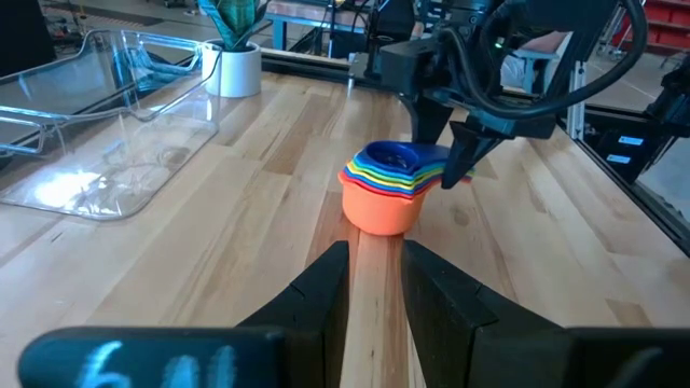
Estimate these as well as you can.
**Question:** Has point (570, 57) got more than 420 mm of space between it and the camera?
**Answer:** yes

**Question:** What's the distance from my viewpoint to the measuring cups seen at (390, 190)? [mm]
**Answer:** The camera sees the measuring cups seen at (390, 190) at a depth of 305 mm.

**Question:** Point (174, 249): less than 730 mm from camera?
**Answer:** yes

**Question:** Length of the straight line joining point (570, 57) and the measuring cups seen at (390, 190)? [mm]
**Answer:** The Euclidean distance from point (570, 57) to the measuring cups seen at (390, 190) measures 583 mm.

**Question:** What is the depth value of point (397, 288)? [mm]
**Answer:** In camera coordinates, point (397, 288) has a depth of 294 mm.

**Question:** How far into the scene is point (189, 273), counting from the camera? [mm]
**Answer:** In this image, the depth of point (189, 273) is roughly 280 mm.

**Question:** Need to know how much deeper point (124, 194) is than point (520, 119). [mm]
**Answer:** From the viewpoint, point (124, 194) is farther than point (520, 119) by approximately 102 mm.

